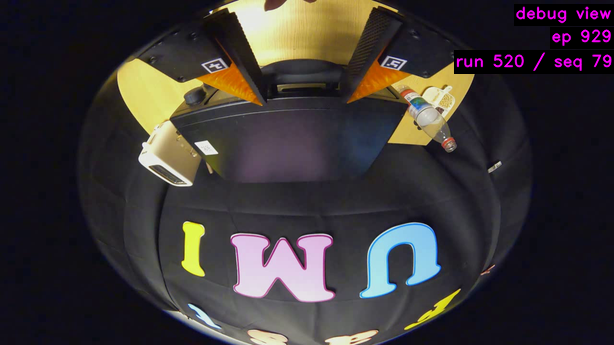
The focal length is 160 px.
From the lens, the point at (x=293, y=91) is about sixteen centimetres away.
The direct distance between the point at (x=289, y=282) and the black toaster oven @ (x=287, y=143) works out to fifty centimetres.
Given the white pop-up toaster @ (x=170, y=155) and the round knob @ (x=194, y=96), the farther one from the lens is the white pop-up toaster.
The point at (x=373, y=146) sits twenty-three centimetres from the camera.
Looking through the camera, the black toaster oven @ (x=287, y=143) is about twenty-two centimetres away.
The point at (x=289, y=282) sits thirty-seven centimetres from the camera.
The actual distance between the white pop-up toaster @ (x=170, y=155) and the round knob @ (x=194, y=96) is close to twenty-nine centimetres.
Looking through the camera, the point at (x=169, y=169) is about thirty-three centimetres away.
